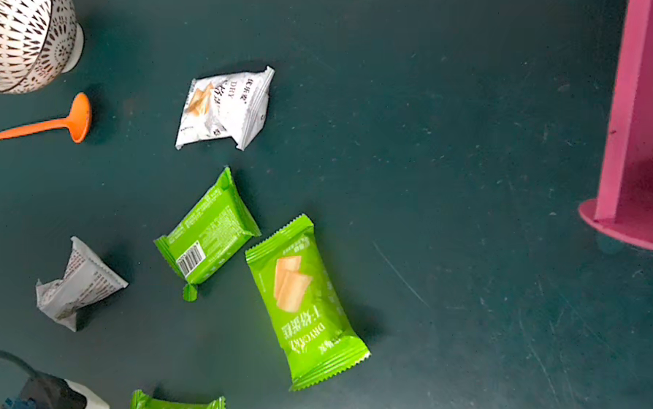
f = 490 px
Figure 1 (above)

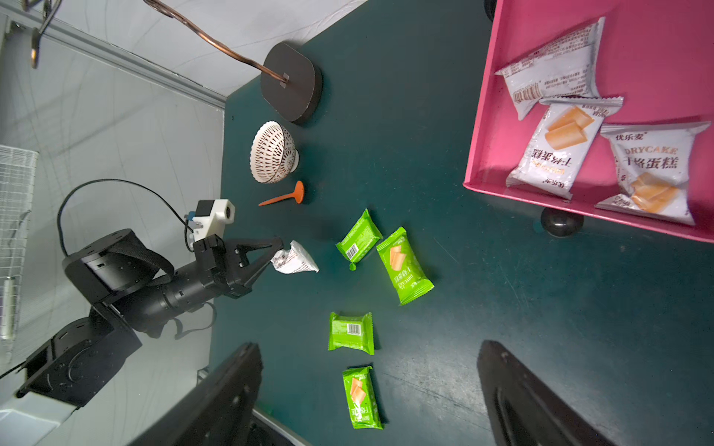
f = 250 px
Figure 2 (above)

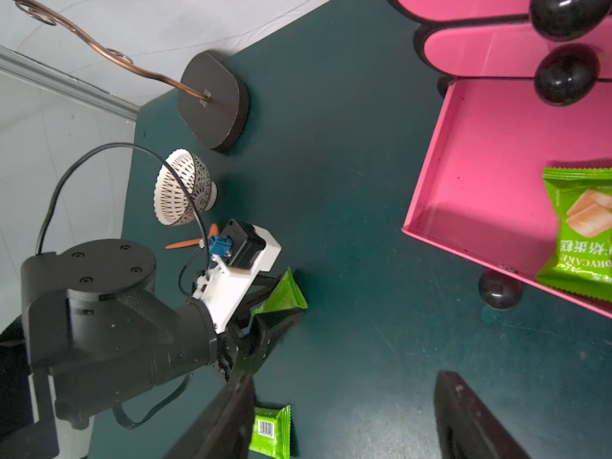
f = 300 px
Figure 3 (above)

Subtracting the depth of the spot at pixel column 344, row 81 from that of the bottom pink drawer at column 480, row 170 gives -13.5 cm.
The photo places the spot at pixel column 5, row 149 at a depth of 62.4 cm.
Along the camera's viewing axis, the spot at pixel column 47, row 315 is 20.8 cm out.
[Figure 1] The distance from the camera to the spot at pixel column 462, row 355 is 28.6 cm.
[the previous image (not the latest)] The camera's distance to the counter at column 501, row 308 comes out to 27.8 cm.
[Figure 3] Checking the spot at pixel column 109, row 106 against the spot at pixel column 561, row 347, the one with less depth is the spot at pixel column 561, row 347.
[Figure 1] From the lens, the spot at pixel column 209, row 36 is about 37.1 cm away.
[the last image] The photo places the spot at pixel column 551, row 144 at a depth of 22.3 cm.
